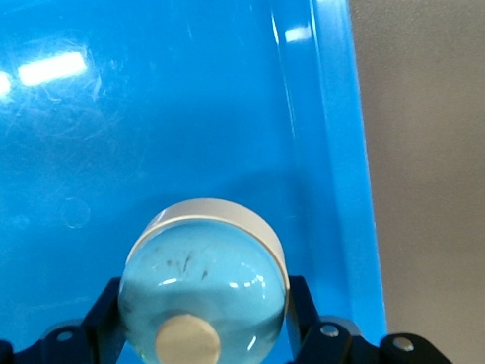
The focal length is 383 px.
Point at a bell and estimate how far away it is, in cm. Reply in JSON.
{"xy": [204, 297], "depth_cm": 11.6}
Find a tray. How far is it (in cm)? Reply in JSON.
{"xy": [338, 112], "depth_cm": 14.5}
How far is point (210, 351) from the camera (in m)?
0.11
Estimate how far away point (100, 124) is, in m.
0.18
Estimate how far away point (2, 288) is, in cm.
20.3
